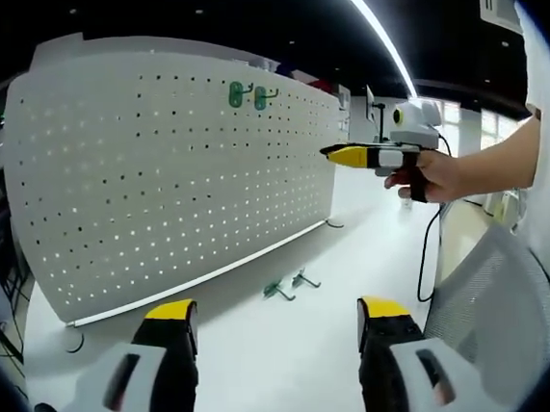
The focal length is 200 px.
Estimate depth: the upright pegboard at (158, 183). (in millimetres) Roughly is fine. I'd estimate 244 mm.
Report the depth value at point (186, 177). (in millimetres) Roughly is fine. 273 mm from the camera.
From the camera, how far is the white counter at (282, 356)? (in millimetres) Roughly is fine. About 205 mm from the camera.
